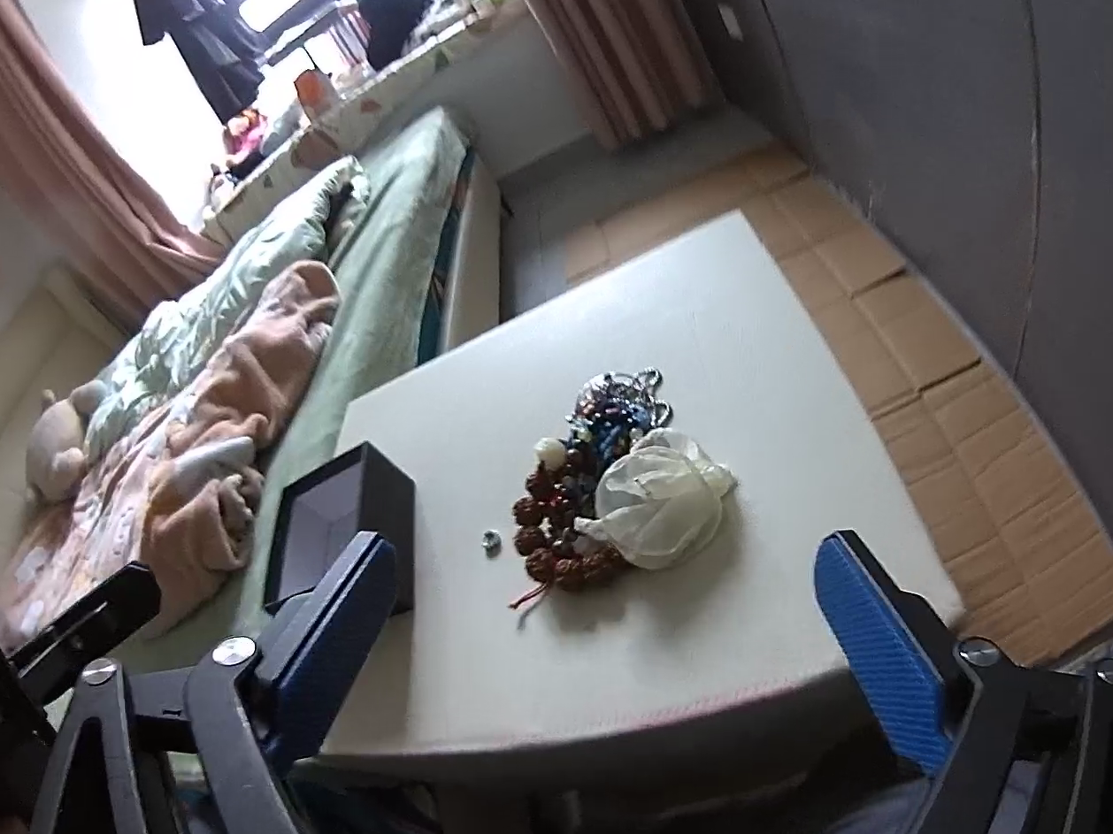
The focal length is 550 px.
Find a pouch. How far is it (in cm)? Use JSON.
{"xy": [663, 501], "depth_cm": 27.4}
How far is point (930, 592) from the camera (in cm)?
19.9
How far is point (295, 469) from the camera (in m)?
0.523
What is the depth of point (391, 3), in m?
1.556
